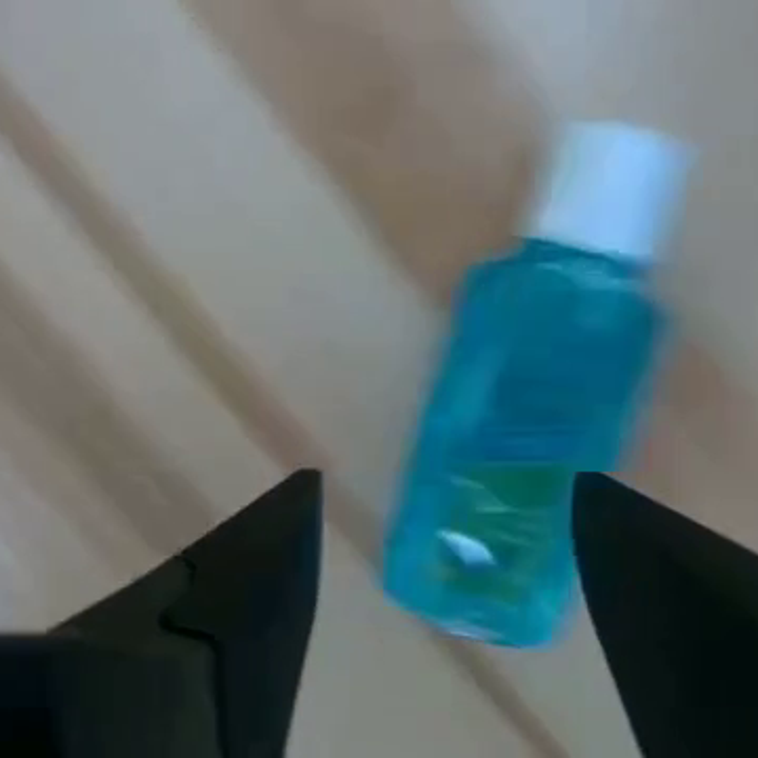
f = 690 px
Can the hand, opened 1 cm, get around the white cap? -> no
